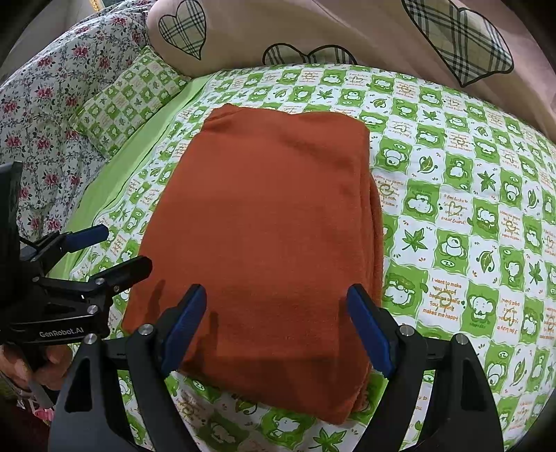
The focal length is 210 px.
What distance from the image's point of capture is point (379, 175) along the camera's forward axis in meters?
0.186

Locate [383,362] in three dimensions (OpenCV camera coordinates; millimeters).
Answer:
(40, 50, 60)

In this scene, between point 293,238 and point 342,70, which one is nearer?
point 293,238

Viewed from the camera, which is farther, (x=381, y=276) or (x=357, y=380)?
(x=381, y=276)

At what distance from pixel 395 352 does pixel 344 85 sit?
12.16 inches

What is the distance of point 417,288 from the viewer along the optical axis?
13.1cm

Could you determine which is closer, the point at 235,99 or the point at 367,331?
the point at 367,331

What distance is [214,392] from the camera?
0.125 m

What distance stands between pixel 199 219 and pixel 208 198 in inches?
0.83

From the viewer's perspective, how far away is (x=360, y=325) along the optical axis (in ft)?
0.287

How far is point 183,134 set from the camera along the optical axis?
312 mm

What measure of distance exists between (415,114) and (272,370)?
0.293 m

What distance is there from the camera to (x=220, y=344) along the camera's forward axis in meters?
0.125

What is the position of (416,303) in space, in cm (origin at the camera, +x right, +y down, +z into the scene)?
(10.3, 5.6, 12.6)

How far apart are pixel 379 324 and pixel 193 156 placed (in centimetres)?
22.4

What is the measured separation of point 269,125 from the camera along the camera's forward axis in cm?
20.2

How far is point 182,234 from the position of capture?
165mm

